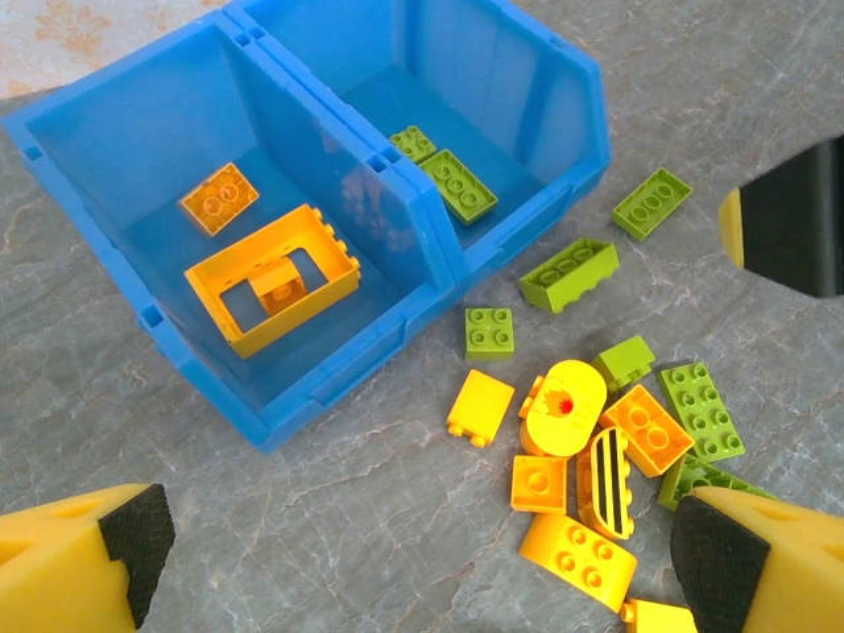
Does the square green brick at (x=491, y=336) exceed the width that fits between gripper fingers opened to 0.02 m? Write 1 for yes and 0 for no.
1
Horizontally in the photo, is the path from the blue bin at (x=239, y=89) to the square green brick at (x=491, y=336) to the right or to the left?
right
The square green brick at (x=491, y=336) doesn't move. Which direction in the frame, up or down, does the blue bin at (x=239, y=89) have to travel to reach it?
down
